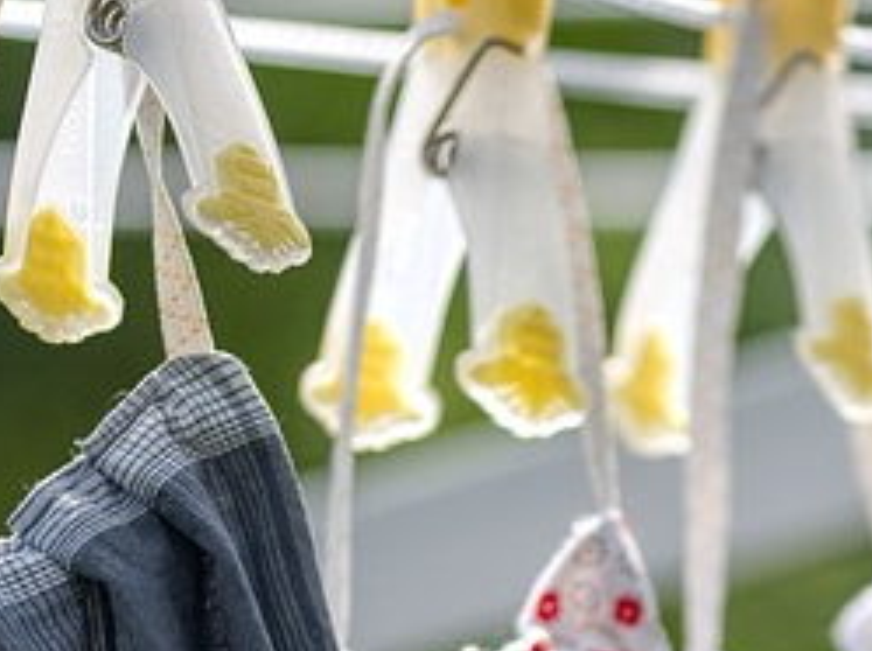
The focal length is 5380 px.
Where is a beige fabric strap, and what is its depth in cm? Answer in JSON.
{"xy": [169, 250], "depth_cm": 62.6}
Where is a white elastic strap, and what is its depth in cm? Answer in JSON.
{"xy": [719, 341], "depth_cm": 69.8}
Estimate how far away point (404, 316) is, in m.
0.684
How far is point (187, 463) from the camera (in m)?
0.606
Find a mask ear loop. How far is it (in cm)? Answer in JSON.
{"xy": [355, 334], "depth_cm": 65.8}
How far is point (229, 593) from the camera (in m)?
0.603
